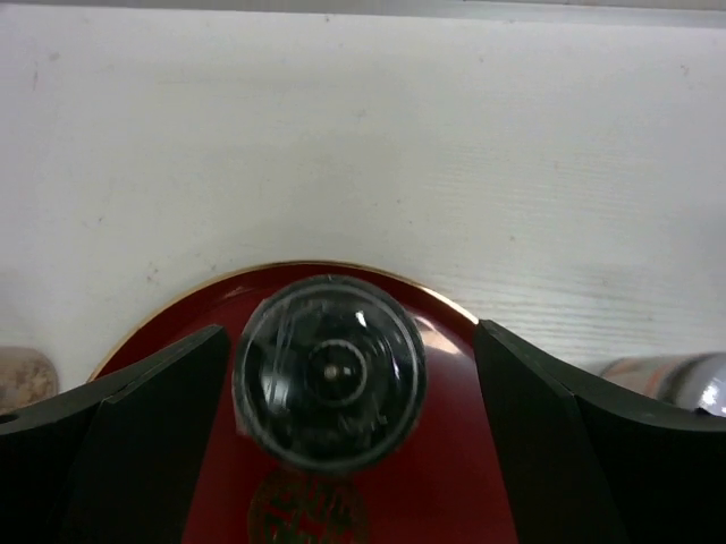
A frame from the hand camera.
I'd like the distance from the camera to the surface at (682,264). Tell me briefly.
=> Along the camera's viewing axis, the surface at (682,264) is 27 centimetres out.
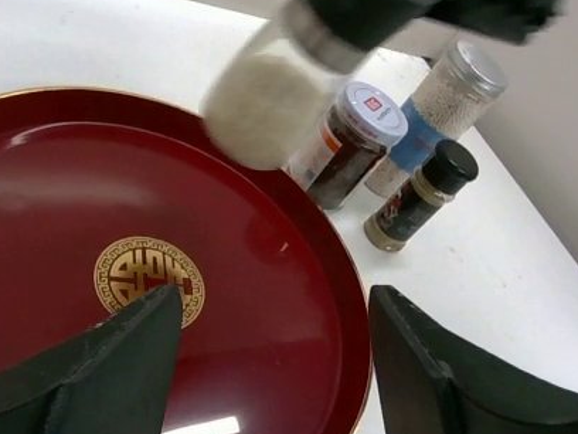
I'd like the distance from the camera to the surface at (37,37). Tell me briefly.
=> Along the camera's viewing axis, the surface at (37,37) is 44 centimetres out.
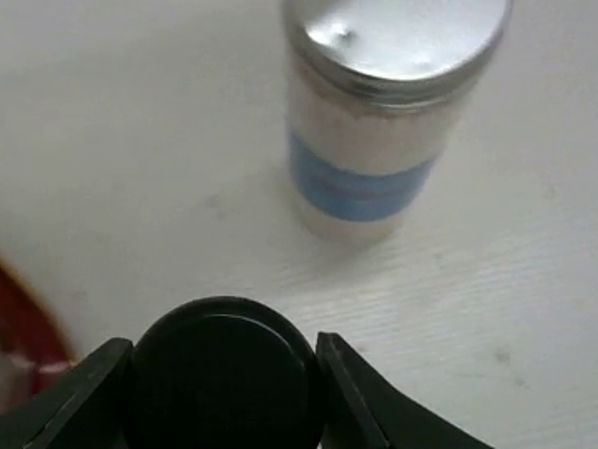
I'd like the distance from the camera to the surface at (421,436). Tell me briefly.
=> Along the camera's viewing axis, the surface at (421,436) is 9 centimetres out.
